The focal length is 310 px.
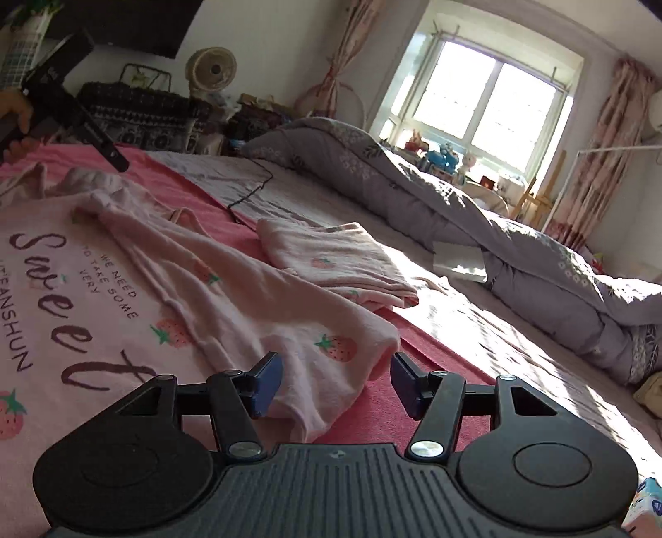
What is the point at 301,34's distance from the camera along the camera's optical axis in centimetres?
196.6

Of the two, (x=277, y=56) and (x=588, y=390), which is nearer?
(x=588, y=390)

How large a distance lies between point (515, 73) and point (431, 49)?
2.994 feet

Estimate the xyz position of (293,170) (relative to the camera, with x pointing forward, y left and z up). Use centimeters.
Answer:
(106.3, 15.8, 41.9)

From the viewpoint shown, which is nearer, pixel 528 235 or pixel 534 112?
pixel 528 235

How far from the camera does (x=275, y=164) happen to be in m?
1.027

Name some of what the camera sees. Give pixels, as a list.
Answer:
- folded-over sleeve [331, 344]

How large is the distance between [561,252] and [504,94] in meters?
2.567

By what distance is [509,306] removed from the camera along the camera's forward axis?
741mm

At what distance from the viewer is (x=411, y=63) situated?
7.454 ft

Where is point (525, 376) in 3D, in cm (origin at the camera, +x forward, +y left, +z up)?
(43.2, -31.3, -15.0)

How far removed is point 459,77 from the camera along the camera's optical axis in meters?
2.476

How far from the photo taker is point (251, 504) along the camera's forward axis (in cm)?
4.1

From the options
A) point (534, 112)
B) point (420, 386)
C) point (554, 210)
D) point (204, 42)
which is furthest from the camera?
point (534, 112)

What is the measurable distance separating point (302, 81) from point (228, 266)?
2.801m

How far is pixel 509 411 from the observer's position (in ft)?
0.217

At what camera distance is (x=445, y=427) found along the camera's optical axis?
0.064 meters

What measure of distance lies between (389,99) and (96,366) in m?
2.831
